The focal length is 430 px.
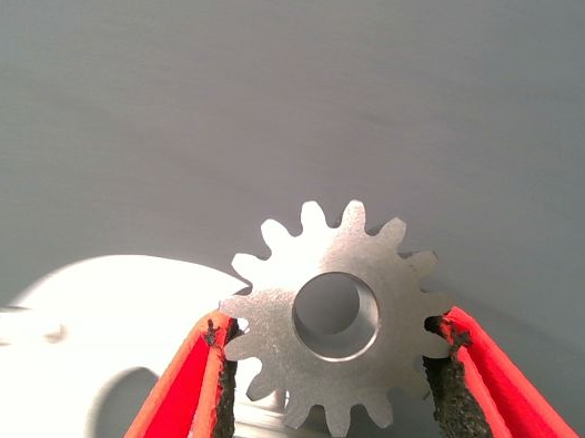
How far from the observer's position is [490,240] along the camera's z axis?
189 mm

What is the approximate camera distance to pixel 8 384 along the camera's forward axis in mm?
184

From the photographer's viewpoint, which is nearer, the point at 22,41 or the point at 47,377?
the point at 47,377

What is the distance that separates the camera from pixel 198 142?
205 mm

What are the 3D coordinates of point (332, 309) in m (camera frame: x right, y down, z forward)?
(0.018, 0.040, 0.188)

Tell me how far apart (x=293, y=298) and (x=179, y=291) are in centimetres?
12.2

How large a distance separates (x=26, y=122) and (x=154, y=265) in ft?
0.329

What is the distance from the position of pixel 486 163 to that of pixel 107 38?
0.648 ft

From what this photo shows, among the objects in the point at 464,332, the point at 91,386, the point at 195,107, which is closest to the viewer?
the point at 464,332

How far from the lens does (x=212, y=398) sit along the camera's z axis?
0.070 metres

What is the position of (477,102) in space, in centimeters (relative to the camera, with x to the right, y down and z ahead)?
(8.8, -5.5, 20.0)

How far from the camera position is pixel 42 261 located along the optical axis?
19.8 cm

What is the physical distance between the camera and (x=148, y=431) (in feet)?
0.205

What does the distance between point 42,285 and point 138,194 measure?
0.194 feet

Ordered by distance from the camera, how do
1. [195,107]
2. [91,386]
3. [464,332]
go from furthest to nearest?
[195,107], [91,386], [464,332]

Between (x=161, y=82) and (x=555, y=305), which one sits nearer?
(x=555, y=305)

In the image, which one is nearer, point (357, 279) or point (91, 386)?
point (357, 279)

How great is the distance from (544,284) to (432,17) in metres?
0.138

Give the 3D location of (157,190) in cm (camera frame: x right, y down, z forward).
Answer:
(-6.4, -1.4, 20.2)

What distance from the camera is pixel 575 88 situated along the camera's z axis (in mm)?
199

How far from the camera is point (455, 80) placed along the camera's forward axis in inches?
7.96

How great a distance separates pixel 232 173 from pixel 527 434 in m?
0.160

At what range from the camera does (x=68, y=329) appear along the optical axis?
186mm
